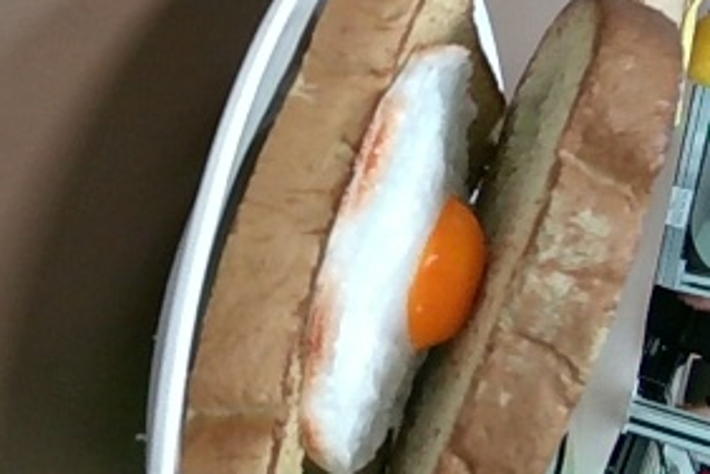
- Measure the fried egg at pixel x=404, y=255 for me, longest side.
A. 6 inches B. 2 inches C. 3 inches D. 9 inches
- C.
- i need the depth for the fried egg at pixel x=404, y=255
A. 7 inches B. 15 inches C. 2 inches D. 4 inches
- A.
